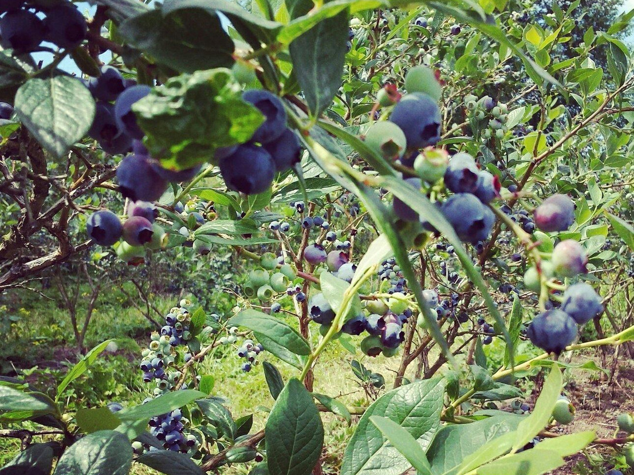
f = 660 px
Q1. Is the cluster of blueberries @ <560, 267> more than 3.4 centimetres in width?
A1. No.

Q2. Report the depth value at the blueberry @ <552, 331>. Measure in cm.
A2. 20.1 centimetres, roughly.

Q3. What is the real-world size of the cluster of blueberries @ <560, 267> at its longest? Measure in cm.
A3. My estimate is 4.7 centimetres.

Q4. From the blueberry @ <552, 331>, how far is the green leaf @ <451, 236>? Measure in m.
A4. approx 0.077 metres

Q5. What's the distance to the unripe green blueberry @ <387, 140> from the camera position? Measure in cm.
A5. Looks like 17.6 centimetres.

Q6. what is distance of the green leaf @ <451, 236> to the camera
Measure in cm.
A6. Roughly 14.4 centimetres.

